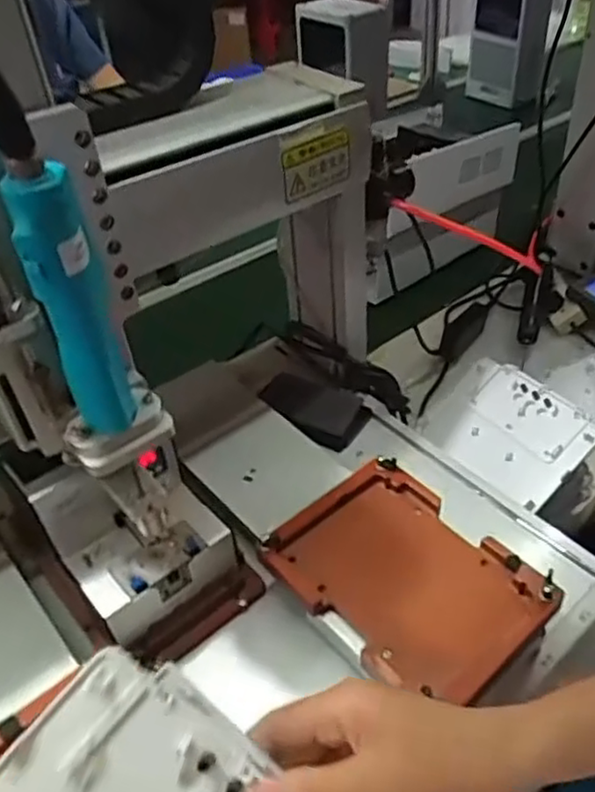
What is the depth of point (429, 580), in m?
0.578
